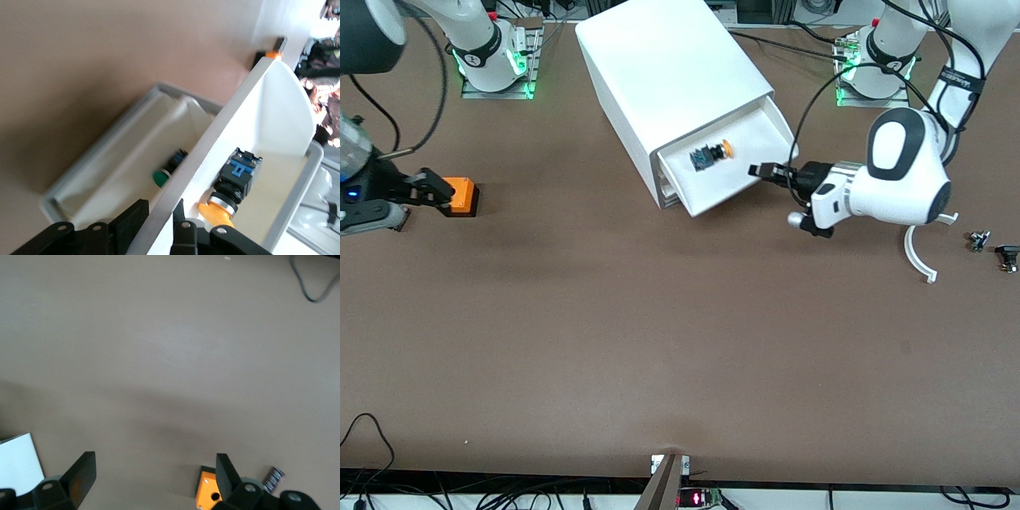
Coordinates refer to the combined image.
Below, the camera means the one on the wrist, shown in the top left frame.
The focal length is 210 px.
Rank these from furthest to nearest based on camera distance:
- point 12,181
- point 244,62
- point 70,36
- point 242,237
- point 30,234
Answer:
point 244,62
point 30,234
point 12,181
point 70,36
point 242,237

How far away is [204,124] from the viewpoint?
1.268 feet

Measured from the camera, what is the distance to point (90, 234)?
0.103 m

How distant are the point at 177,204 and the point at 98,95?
24.0 centimetres

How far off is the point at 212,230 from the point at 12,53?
0.259 meters

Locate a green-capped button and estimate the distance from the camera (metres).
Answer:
(161, 178), 0.378 metres

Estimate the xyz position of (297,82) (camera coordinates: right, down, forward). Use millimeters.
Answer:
(137, -48, 221)

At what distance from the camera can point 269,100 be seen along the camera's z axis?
0.251 metres

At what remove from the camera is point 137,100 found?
1.261ft

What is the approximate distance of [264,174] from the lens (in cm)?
29.4

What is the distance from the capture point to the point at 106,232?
0.342 ft

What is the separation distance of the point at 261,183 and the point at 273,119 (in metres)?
0.092

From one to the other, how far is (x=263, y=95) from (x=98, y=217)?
0.283 metres

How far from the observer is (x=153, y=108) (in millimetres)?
380

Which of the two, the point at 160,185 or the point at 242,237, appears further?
the point at 160,185

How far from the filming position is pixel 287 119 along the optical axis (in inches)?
10.23

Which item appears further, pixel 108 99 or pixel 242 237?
pixel 108 99

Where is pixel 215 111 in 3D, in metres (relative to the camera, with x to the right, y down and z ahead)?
(0.076, -0.027, 0.345)
